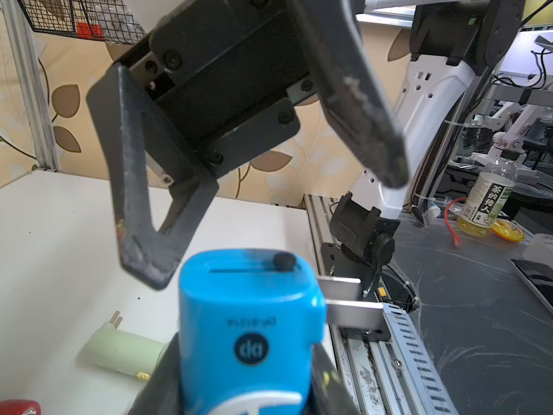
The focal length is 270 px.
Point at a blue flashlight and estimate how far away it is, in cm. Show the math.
Position in the image: (251, 295)
Edge pixels: (179, 343), (314, 343)
Size in the image = 314 - 179 = 135 px
Actual size: about 3.4 cm
Depth = focal length * actual size / size in the image = 270 * 3.4 / 135 = 6.8 cm
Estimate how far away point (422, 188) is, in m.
0.679
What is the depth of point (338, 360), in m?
0.355
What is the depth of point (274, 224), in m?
0.607
